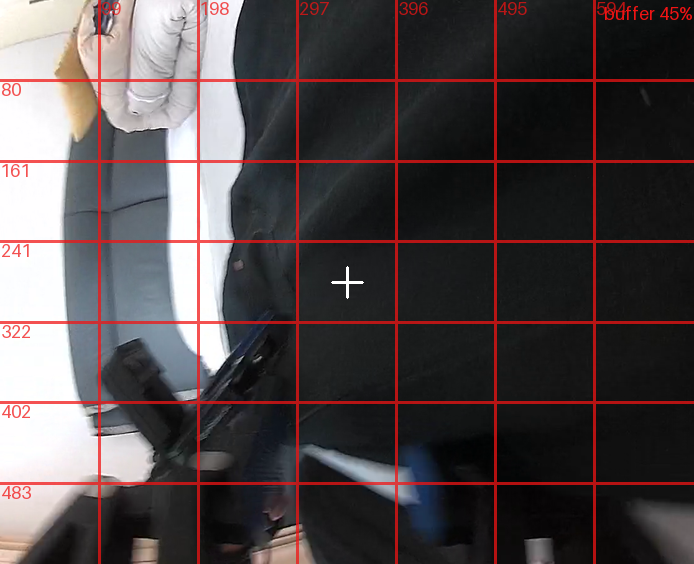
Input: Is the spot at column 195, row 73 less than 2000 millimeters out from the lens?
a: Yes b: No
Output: a
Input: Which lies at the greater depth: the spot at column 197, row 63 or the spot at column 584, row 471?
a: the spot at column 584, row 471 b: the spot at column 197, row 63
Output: b
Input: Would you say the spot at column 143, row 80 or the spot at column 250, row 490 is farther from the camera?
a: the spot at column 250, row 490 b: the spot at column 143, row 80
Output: b
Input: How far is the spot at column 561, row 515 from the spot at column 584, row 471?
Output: 14 millimeters
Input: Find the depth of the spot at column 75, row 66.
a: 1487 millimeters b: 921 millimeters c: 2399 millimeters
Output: b
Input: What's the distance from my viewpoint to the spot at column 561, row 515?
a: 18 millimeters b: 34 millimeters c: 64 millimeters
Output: c
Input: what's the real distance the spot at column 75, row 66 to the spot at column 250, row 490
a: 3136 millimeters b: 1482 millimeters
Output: b
